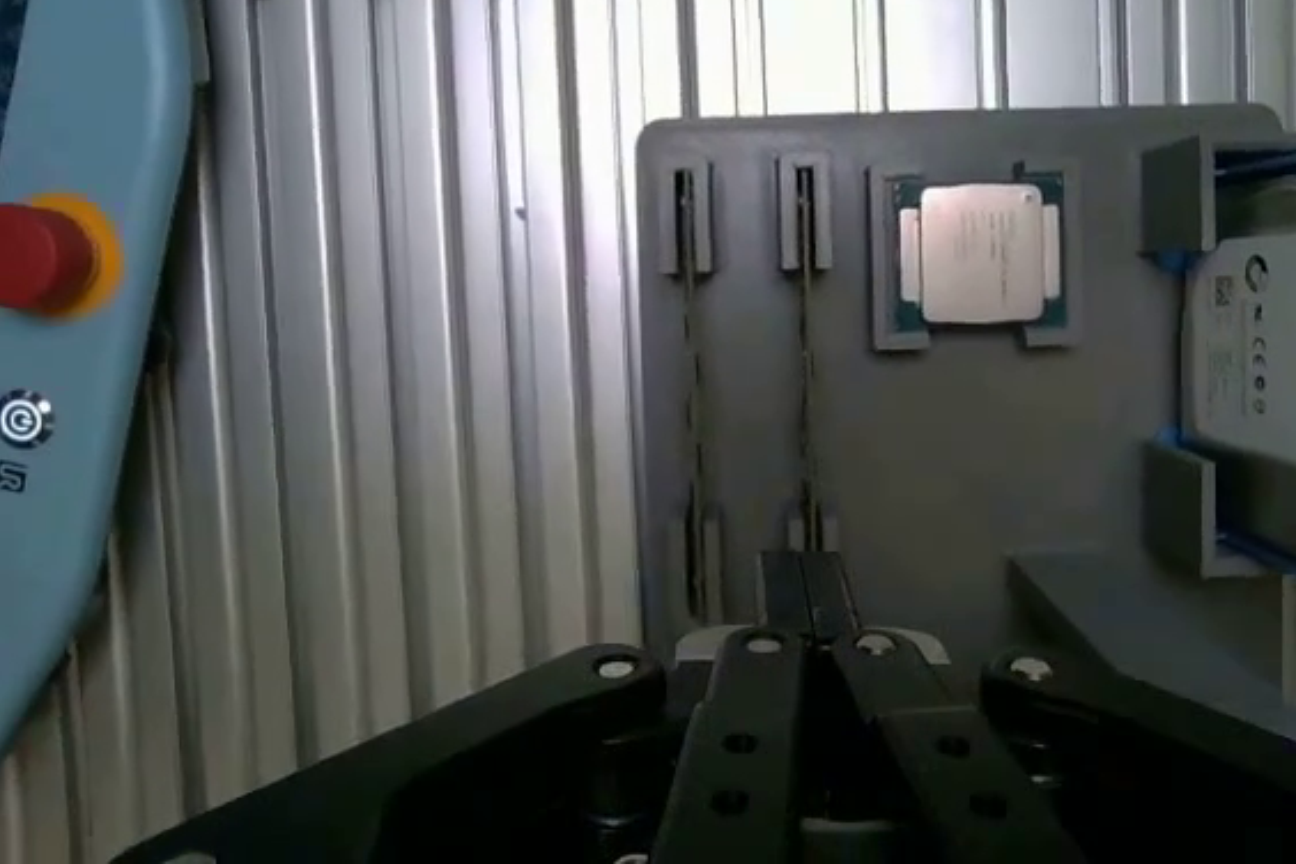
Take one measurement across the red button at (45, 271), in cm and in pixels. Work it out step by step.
Real size ≈ 2.8 cm
Endpoints: (45, 210), (45, 311)
Size in pixels = 311 - 210 = 101 px
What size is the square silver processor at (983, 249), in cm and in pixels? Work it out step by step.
Real size ≈ 4.2 cm
Endpoints: (983, 184), (983, 322)
Size in pixels = 322 - 184 = 138 px
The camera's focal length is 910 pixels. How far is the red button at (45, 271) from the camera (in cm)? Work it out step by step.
Depth = focal length * real size / size in pixels = 910 * 2.8 / 101 = 25.2 cm
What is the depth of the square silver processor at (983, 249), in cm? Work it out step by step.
Depth = focal length * real size / size in pixels = 910 * 4.2 / 138 = 27.7 cm
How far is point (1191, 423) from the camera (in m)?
0.28
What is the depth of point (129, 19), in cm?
25.9
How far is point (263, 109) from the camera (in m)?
0.30
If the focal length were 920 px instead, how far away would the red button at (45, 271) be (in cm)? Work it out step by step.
Depth = focal length * real size / size in pixels = 920 * 2.8 / 101 = 25.5 cm
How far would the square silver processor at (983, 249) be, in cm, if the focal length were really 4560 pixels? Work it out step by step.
Depth = focal length * real size / size in pixels = 4560 * 4.2 / 138 = 138.8 cm
